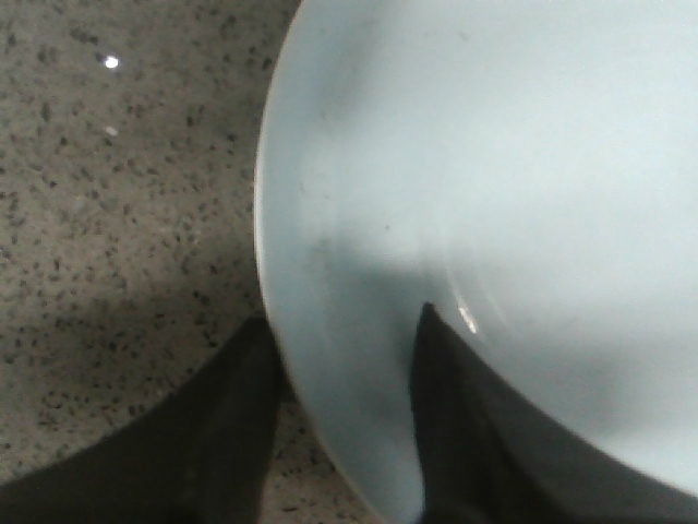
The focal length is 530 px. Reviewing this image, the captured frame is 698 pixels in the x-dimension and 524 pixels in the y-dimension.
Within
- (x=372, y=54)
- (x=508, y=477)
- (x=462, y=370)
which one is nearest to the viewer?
(x=508, y=477)

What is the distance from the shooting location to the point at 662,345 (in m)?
0.128

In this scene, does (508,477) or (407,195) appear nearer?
(508,477)

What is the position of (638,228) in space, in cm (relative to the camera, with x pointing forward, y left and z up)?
(12.7, -6.8, 0.2)

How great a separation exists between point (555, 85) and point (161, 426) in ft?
0.355

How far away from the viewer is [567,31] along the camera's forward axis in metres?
0.124

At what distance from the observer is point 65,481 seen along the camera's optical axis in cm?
6.4

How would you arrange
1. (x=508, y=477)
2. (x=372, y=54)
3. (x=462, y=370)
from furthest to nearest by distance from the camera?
(x=372, y=54) → (x=462, y=370) → (x=508, y=477)

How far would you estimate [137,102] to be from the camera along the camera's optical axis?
0.124m

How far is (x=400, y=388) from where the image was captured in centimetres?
12.3

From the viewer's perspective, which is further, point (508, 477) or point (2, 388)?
point (2, 388)

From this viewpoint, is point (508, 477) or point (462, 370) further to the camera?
point (462, 370)

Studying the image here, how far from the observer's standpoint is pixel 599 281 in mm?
127

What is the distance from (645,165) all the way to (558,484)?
0.291ft

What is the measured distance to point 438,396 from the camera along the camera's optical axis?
0.103 metres

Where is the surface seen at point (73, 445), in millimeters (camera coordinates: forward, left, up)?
(125, 64, -48)

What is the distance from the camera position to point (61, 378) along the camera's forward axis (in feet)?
0.411

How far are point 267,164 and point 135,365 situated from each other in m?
0.057

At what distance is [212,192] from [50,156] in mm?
37

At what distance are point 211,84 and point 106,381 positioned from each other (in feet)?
0.240

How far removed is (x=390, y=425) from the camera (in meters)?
0.122

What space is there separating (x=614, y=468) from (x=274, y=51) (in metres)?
0.105

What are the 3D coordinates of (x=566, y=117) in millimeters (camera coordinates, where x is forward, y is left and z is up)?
(125, -50, 28)
